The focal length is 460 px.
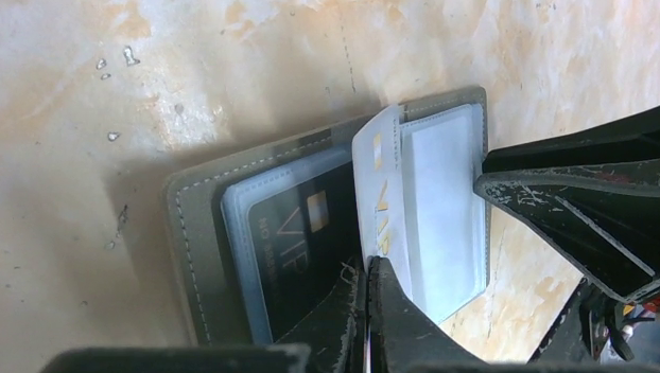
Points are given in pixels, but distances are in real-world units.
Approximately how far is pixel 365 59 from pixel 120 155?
87 millimetres

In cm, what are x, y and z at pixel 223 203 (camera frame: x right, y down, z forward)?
(-2.7, 0.5, 12.2)

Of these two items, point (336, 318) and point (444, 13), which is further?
point (444, 13)

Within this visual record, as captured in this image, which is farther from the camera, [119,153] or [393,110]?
[393,110]

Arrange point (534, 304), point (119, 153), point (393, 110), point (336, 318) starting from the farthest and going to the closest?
point (534, 304)
point (393, 110)
point (119, 153)
point (336, 318)

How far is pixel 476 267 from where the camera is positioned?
22.1cm

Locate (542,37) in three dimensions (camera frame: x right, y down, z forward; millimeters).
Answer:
(117, -82, 246)

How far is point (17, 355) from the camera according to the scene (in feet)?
0.342

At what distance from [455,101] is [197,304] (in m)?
0.134

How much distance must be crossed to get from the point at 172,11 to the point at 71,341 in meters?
0.083

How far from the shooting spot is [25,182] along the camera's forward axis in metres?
0.102

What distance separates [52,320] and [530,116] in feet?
0.773

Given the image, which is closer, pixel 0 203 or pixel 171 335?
pixel 0 203

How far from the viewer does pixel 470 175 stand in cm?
20.4

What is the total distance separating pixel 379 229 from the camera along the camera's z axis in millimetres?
154

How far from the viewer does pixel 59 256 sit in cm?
10.7

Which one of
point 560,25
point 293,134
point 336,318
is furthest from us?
point 560,25

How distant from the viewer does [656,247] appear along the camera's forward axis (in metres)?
0.166

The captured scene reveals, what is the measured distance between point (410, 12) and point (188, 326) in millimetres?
133

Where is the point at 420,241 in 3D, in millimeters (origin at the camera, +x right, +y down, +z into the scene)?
(38, 23, 187)

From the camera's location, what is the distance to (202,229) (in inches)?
4.78

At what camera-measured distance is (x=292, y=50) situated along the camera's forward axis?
141 mm

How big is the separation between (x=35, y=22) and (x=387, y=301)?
0.094m
